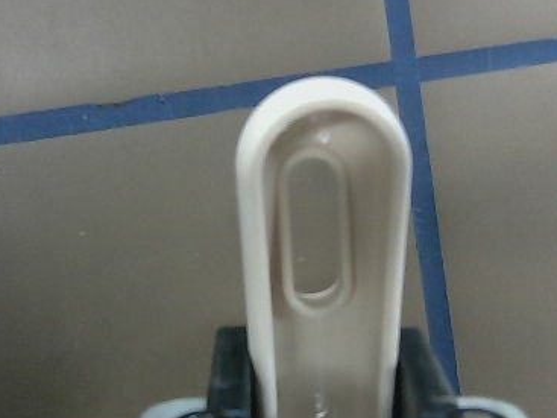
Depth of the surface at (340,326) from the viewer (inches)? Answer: 6.3 inches
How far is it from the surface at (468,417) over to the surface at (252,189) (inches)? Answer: 2.2 inches
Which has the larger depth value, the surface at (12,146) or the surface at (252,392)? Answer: the surface at (12,146)
